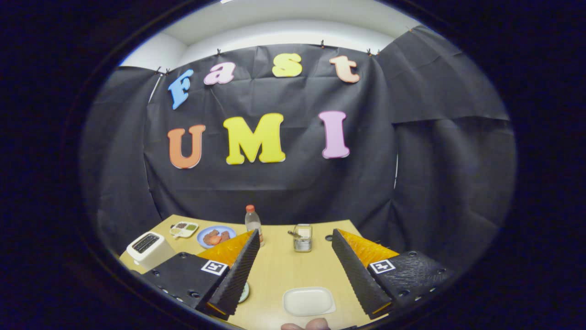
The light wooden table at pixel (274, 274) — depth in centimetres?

approximately 37.8 cm

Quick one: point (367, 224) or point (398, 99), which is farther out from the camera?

point (367, 224)

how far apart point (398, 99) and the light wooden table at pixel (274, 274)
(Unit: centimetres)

approximately 123.0 cm

